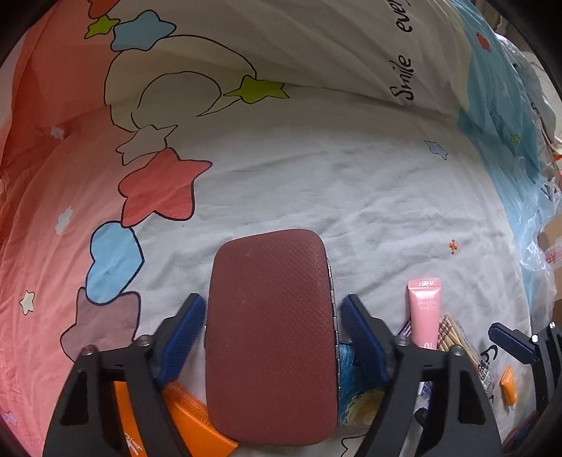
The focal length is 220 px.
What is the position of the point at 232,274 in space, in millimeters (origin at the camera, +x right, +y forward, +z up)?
(-20, 104, -16)

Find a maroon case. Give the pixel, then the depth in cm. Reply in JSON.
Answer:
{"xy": [270, 330], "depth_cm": 8.6}

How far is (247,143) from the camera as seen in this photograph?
0.536 ft

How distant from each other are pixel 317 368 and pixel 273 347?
0.020 metres

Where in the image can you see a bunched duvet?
(316, 53)

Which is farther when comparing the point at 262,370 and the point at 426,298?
the point at 426,298

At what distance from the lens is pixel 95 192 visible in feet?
0.479

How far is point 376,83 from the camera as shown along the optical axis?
0.170 m

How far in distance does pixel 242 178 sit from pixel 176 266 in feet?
0.248

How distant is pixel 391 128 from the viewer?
181 mm

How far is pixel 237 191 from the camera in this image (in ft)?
0.476

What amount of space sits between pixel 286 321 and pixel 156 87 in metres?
0.272

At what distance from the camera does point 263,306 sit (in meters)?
0.092

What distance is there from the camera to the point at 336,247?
0.130 metres

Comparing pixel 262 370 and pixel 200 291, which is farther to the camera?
pixel 200 291

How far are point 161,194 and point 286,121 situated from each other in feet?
0.410

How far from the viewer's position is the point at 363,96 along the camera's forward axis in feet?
0.650

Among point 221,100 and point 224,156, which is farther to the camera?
point 221,100

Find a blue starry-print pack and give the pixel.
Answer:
(355,397)

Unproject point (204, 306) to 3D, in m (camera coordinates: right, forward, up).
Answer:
(-0.037, 0.108, -0.035)

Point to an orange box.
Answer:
[197,425]
